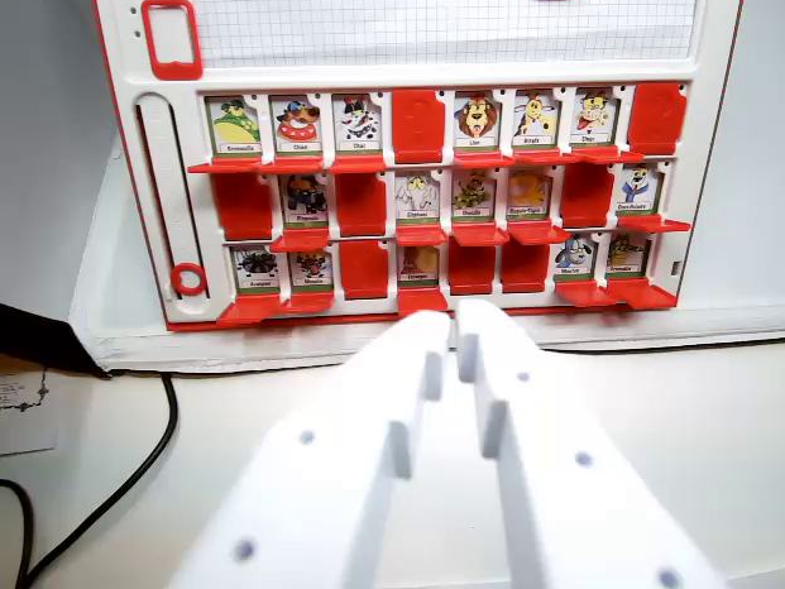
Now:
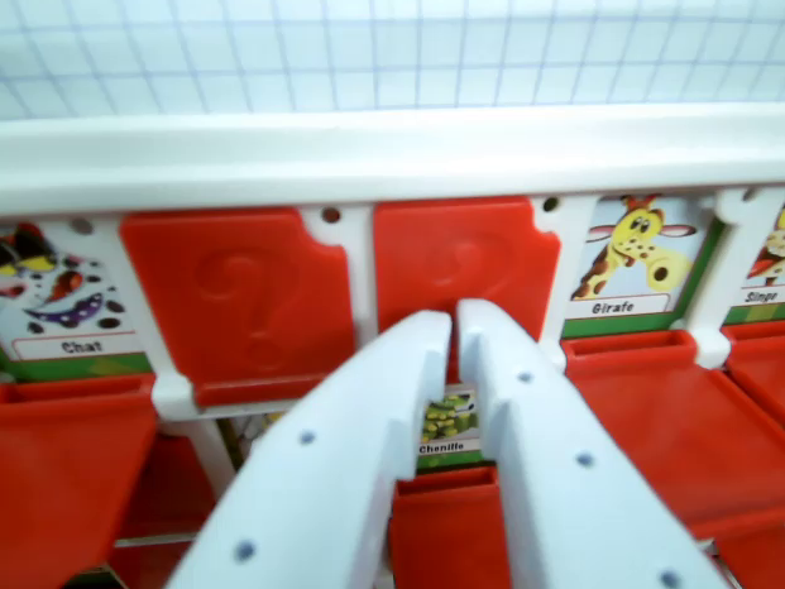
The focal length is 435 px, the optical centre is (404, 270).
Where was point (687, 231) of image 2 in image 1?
[551, 108]
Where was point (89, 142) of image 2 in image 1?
[389, 70]
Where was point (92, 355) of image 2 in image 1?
[362, 149]
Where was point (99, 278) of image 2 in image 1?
[372, 118]
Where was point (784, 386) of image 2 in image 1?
[586, 153]
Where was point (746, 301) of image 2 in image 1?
[582, 140]
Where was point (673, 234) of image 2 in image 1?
[546, 109]
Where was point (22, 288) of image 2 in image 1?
[350, 121]
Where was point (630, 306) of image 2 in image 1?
[537, 140]
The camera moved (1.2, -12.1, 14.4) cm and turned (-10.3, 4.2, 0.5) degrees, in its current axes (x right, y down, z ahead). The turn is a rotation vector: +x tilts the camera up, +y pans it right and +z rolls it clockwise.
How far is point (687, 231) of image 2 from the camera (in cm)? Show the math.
Match in image 1: (551, 108)
Lens distortion: small
With the camera's turn undone = (551, 108) rotated by (10.3, -4.2, -0.5) degrees = (526, 15)
Disparity in y = 15 − 231 = -216 px
Pixels from centre = 15 − 270 = -255 px
Depth = (focal length × move down − pixels from centre × move ahead) / disparity = (435 × (-12.1) − (-255) × 14.4) / (-216) = (-5263.5 − (-3672)) / (-216) = -1591.5 / (-216) = 7.4 cm
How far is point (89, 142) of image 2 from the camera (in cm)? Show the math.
Match in image 1: (389, 70)
Lens distortion: small
With the camera's turn undone = (389, 70) rotated by (10.3, -4.2, -0.5) degrees = (351, -36)
Disparity in x = 351 − 89 = 262 px
Pixels from centre = 351 − 404 = -53 px
Depth = (focal length × move right − pixels from centre × move ahead) / disparity = (435 × 1.2 − (-53) × 14.4) / 262 = (522 − (-763.2)) / 262 = 1285.2 / 262 = 4.9 cm
